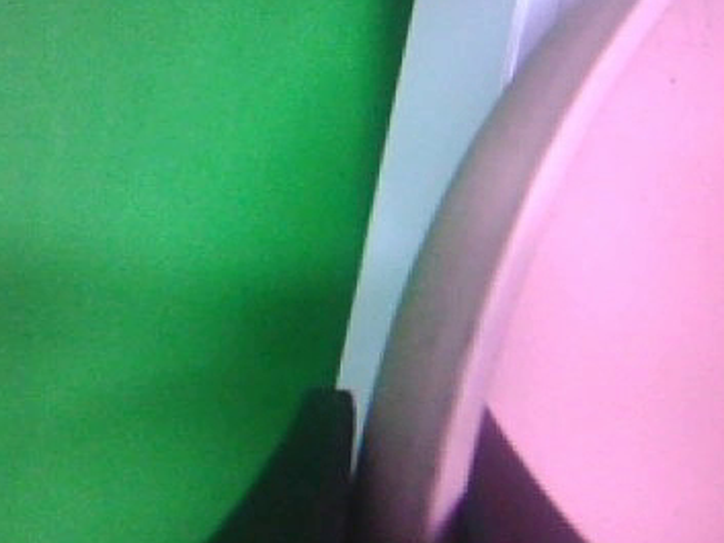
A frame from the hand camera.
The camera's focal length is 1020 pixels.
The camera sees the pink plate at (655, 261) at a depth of 14.5 cm.
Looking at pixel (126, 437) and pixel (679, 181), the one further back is pixel (126, 437).
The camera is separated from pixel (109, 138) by 17.0 cm.
